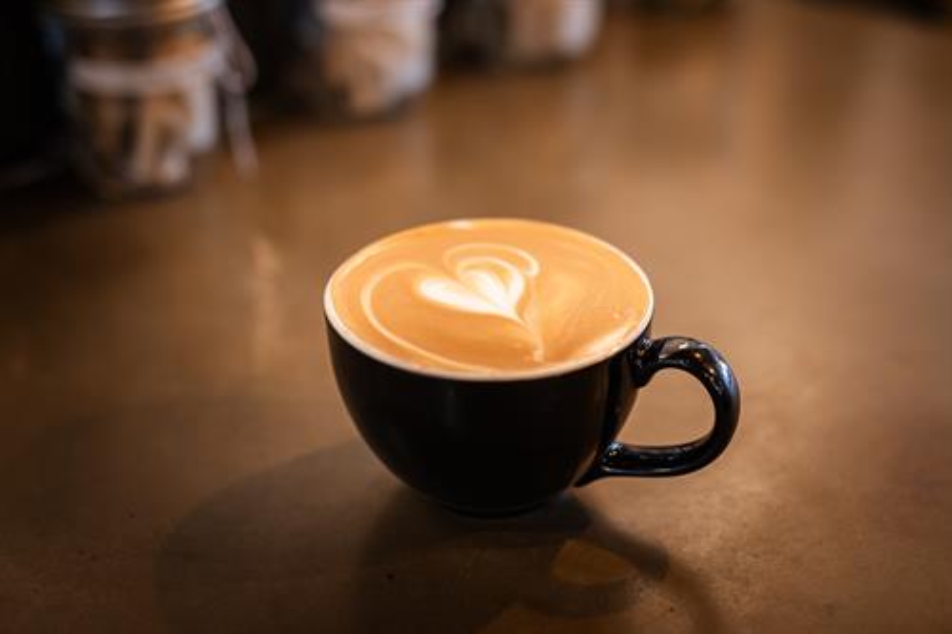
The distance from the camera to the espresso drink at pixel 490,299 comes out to 20.8 inches.
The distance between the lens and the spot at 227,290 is 27.5 inches.
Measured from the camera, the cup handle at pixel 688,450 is 20.6 inches away.
